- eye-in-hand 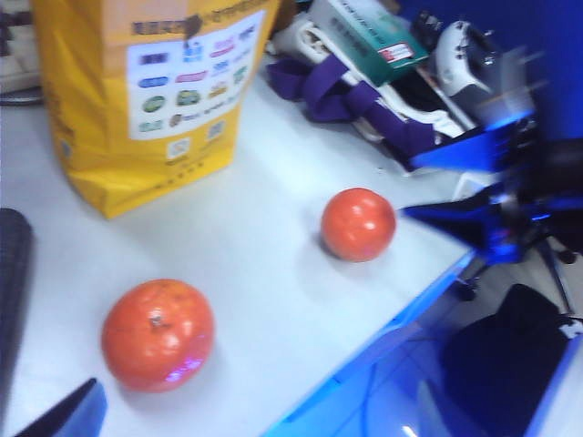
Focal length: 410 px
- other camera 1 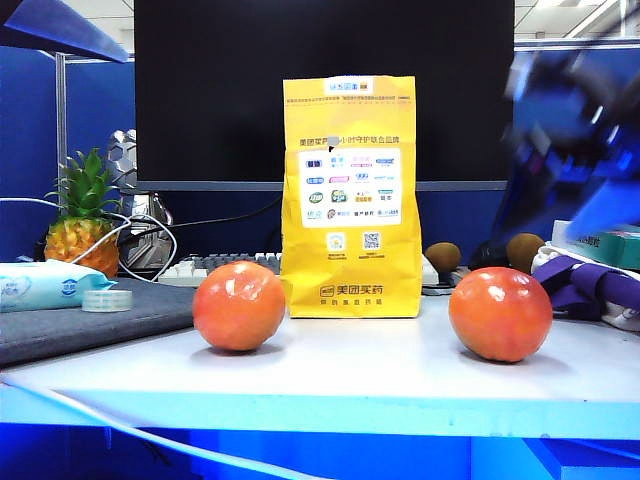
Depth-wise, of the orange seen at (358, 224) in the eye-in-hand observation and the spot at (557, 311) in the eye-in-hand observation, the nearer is the orange seen at (358, 224) in the eye-in-hand observation.
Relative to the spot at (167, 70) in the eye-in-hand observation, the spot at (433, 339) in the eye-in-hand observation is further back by 1.053 meters.
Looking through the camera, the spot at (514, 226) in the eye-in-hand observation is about 0.294 meters away.
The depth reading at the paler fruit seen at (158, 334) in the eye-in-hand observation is 0.270 meters.
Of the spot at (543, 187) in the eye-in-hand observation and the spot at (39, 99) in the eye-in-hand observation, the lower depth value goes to the spot at (543, 187) in the eye-in-hand observation.
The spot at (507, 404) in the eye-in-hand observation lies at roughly 1.032 meters from the camera.
